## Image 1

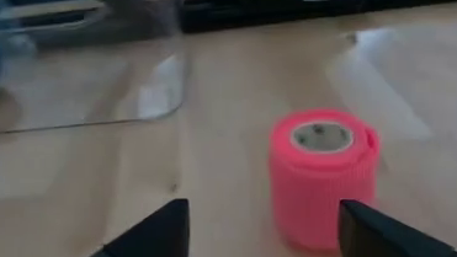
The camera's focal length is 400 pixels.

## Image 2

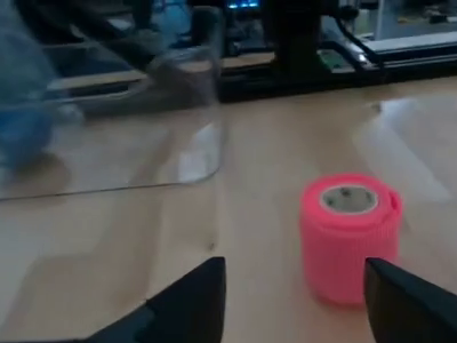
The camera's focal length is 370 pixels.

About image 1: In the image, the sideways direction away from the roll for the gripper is left.
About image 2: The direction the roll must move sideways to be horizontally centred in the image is left.
